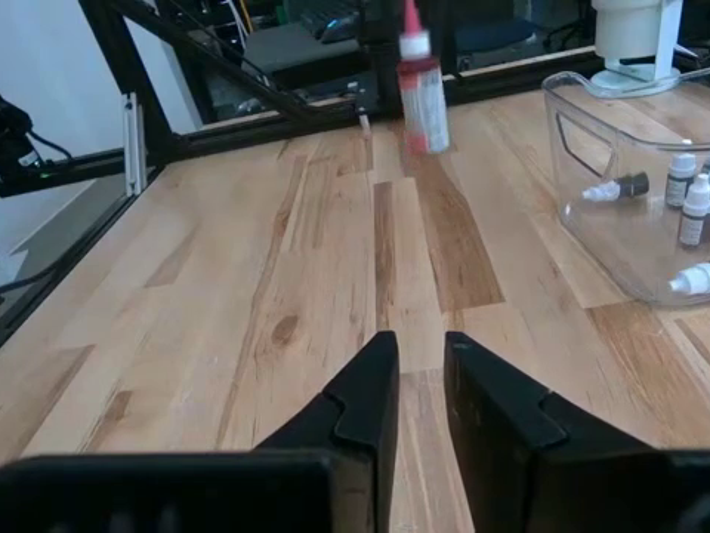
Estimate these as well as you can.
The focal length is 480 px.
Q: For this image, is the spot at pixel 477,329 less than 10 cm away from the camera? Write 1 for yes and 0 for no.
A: 0
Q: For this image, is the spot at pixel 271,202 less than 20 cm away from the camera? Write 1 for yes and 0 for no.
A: 0
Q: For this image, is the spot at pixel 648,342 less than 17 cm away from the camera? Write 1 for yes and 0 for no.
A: 0
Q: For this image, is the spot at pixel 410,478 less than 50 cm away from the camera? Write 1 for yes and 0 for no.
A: 1
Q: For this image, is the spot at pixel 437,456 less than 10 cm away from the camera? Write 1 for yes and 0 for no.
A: 0
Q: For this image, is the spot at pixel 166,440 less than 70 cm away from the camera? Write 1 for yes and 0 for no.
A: 1
